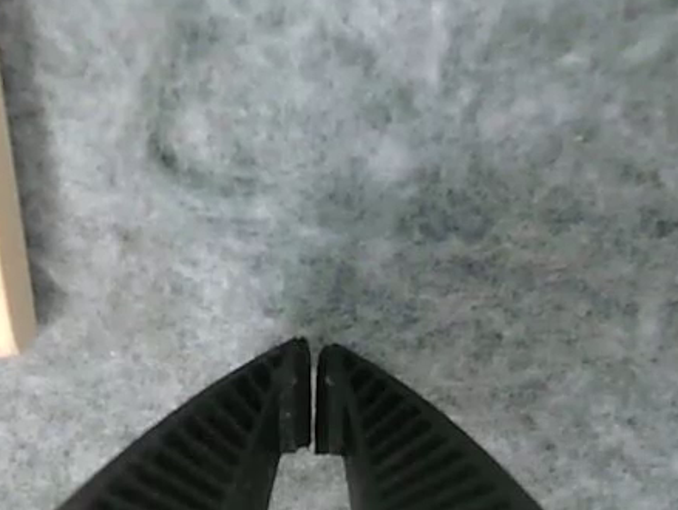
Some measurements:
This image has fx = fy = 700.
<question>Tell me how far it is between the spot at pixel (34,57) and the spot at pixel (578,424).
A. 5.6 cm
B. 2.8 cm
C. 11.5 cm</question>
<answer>C</answer>
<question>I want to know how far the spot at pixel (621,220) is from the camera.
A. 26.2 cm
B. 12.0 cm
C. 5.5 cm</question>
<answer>B</answer>
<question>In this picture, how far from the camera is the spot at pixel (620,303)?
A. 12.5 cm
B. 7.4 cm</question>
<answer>A</answer>
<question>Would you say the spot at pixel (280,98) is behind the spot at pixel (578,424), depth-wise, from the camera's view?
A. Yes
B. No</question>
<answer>B</answer>
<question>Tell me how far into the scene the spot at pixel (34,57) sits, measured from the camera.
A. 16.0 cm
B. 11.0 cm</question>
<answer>B</answer>
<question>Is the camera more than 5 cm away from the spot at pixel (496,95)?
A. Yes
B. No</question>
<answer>A</answer>
